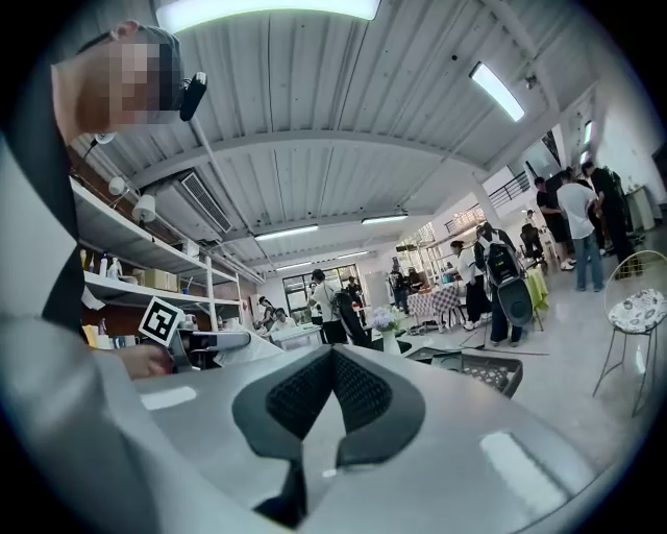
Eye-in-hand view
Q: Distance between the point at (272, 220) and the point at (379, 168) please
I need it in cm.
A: 219.6
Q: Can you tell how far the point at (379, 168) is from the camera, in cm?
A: 225.0
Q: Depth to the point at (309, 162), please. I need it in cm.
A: 186.3
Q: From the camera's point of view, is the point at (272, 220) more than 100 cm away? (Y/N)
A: Y
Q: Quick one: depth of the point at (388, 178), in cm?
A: 253.1
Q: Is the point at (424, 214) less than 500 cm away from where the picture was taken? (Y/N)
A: Y
